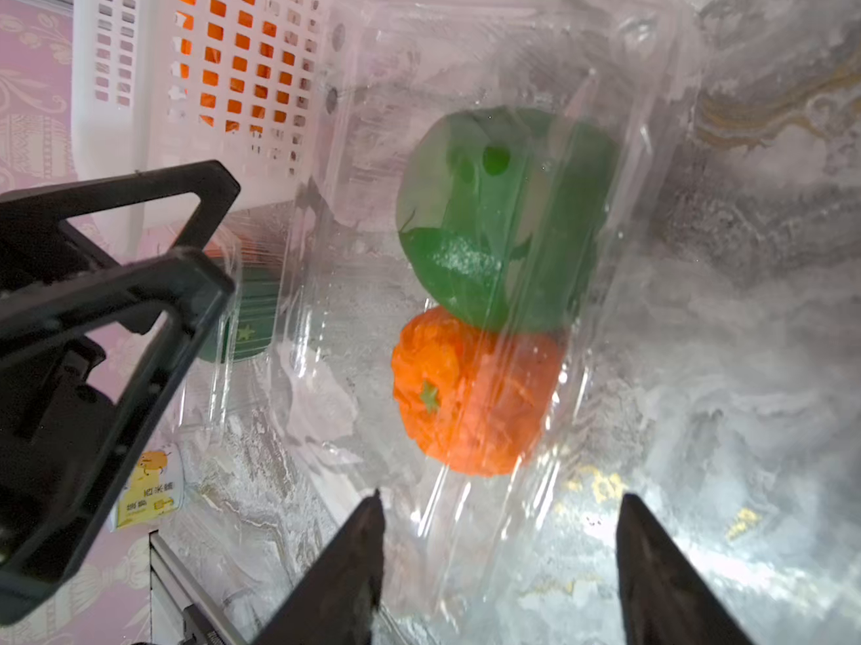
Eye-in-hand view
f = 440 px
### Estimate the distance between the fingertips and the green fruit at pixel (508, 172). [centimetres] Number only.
8.2

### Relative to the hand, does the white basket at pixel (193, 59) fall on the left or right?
left

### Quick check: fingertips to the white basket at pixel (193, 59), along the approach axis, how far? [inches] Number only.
6.6

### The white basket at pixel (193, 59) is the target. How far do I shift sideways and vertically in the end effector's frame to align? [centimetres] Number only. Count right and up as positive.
-14.5, 7.7

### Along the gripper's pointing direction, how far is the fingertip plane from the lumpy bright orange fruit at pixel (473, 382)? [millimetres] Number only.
50

